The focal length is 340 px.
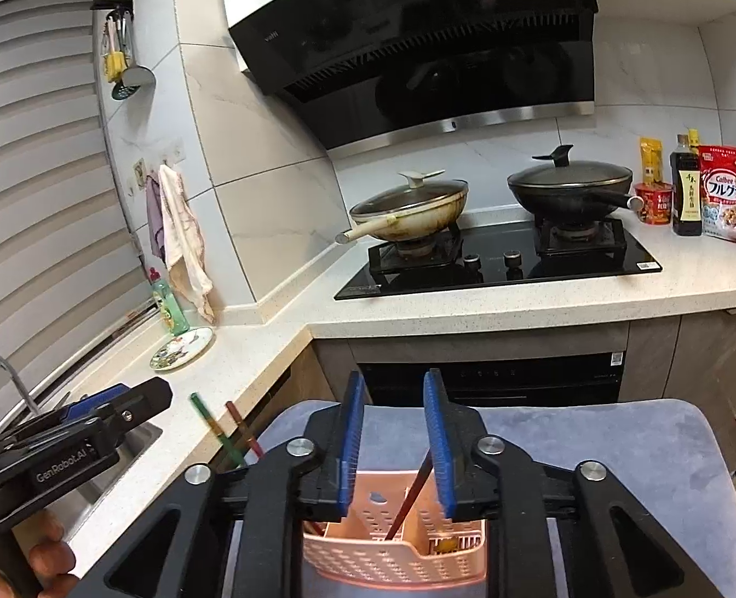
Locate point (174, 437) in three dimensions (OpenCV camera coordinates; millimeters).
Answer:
(-343, 241, 489)

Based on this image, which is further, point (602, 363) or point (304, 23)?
point (304, 23)

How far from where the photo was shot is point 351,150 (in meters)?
1.092

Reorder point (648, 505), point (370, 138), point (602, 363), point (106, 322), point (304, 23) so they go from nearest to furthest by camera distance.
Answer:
point (648, 505) < point (602, 363) < point (304, 23) < point (106, 322) < point (370, 138)

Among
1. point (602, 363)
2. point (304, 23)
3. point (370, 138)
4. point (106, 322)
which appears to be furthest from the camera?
point (370, 138)

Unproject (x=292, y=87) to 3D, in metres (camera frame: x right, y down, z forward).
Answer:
(-0.233, -0.614, 0.837)

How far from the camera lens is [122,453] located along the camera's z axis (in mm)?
470

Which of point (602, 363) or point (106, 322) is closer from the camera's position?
point (602, 363)

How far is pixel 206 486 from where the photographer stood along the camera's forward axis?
6.3 centimetres

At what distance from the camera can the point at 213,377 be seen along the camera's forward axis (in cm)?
65.3

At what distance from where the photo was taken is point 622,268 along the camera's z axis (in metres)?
0.551

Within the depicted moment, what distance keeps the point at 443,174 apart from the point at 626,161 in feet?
2.080

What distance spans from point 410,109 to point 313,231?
49.1 centimetres

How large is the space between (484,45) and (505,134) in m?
0.326

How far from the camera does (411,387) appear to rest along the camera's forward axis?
29.94 inches

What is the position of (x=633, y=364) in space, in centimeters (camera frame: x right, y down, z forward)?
(53.5, 13.5, 52.2)

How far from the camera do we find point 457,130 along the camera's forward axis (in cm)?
93.3

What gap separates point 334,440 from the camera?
0.084 metres

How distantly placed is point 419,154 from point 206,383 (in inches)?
36.82

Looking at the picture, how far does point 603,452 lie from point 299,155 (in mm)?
1085

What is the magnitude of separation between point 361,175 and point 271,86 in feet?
1.577

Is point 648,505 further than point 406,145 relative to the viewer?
No

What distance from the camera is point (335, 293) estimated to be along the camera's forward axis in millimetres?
883
